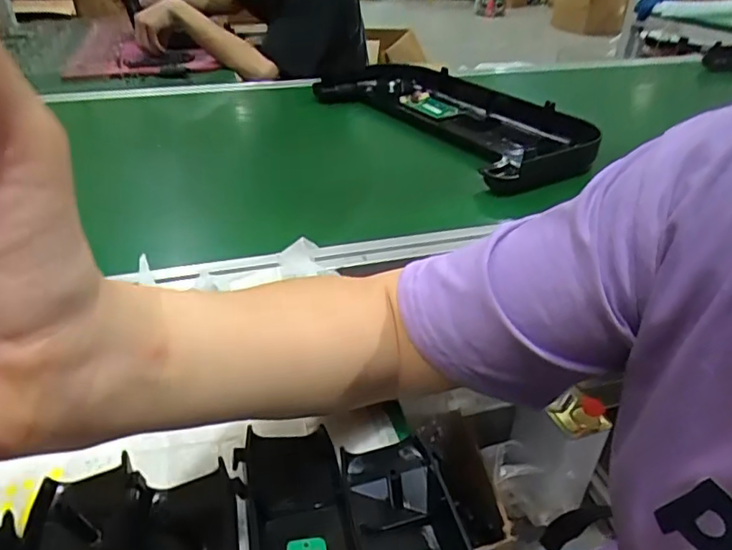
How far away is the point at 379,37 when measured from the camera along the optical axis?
1969 mm

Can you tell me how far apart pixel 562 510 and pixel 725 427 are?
0.907 metres

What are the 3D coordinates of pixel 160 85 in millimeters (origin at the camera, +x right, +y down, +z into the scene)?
(-367, -339, 978)

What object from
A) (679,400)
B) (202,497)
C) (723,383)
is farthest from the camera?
(202,497)

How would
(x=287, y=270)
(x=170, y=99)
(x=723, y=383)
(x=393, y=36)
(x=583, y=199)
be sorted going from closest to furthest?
1. (x=723, y=383)
2. (x=583, y=199)
3. (x=287, y=270)
4. (x=170, y=99)
5. (x=393, y=36)

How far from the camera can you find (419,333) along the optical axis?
30.6 cm

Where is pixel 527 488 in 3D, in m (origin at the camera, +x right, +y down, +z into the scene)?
(0.300, 0.396, 1.014)

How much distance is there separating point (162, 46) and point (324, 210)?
484 mm

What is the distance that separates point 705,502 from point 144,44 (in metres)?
1.261

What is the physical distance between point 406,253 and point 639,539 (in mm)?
316

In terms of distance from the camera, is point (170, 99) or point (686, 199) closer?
point (686, 199)

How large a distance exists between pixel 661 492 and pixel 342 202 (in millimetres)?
952

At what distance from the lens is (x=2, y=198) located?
122mm

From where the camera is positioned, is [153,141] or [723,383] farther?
[153,141]

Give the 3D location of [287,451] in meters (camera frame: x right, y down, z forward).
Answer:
(-0.045, 0.103, 0.317)

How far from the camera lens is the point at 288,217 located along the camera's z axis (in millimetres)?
1214

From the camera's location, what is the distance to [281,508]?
295 mm

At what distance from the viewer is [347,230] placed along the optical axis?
1.226 m

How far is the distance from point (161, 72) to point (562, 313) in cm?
103.3

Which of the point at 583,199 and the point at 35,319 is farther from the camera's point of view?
the point at 583,199

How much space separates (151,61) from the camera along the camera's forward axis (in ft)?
3.541

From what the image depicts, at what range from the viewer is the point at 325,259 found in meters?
0.514

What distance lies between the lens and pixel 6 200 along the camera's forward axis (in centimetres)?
12.3
